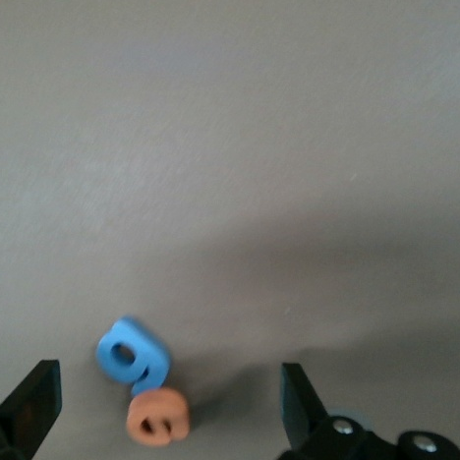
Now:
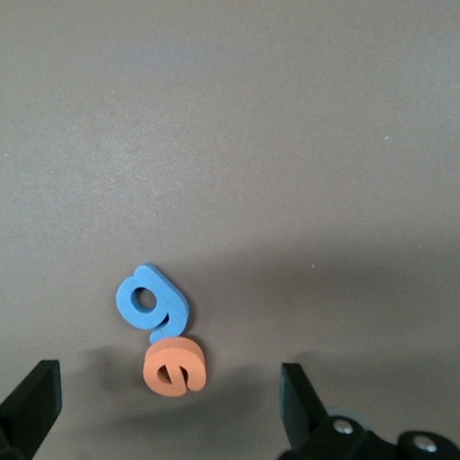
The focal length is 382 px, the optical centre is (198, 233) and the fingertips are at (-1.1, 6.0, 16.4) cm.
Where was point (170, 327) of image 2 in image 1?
[151, 379]
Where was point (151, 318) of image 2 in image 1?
[131, 372]
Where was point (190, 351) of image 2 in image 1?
[169, 404]
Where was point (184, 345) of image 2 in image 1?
[164, 398]
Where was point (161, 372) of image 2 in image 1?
[143, 425]
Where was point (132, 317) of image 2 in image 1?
[112, 372]
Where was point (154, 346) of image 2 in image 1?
[136, 400]
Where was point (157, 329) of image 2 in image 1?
[138, 381]
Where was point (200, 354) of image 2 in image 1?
[181, 405]
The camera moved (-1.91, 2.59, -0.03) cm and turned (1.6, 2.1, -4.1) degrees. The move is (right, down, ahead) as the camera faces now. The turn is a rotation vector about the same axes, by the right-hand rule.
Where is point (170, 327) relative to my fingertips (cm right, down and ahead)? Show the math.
In image 1: (151, 379)
Lens distortion: small
Without the rotation = (151, 379) rotated by (-1.6, -2.1, 4.1) degrees = (125, 388)
Shift in y = 388 - 327 = 61 px
Pixels from centre = 388 - 233 = 155 px
Depth = (focal length * move down - pixels from centre * move ahead) / shift = (382 * 2.59 - 155 * (-0.03)) / 61 = (989.38 - (-4.65)) / 61 = 994.03 / 61 = 16.3 cm
Right of the camera = (x - centre x) * depth / focal length = (170 - 198) * 16.3 / 382 = -1.2 cm
Down from the camera = (y - centre y) * depth / focal length = (327 - 233) * 16.3 / 382 = 4.0 cm
Offset = (right, down, depth) - fingertips = (-1.2, 4.0, 16.3) - (-1.1, 6.0, 16.4) = (-0.1, -2.0, -0.1) cm
Would closing now pinch that exact spot? no
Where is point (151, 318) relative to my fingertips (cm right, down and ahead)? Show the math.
In image 1: (131, 372)
Lens distortion: small
Without the rotation = (131, 372) rotated by (-1.6, -2.1, 4.1) degrees = (105, 380)
Shift in y = 380 - 318 = 62 px
Pixels from centre = 380 - 233 = 147 px
Depth = (focal length * move down - pixels from centre * move ahead) / shift = (382 * 2.59 - 147 * (-0.03)) / 62 = (989.38 - (-4.41)) / 62 = 993.79 / 62 = 16.0 cm
Right of the camera = (x - centre x) * depth / focal length = (151 - 198) * 16.0 / 382 = -2.0 cm
Down from the camera = (y - centre y) * depth / focal length = (318 - 233) * 16.0 / 382 = 3.6 cm
Offset = (right, down, depth) - fingertips = (-2.0, 3.6, 16.0) - (-1.1, 6.0, 16.4) = (-0.9, -2.4, -0.4) cm
Would closing now pinch that exact spot? no
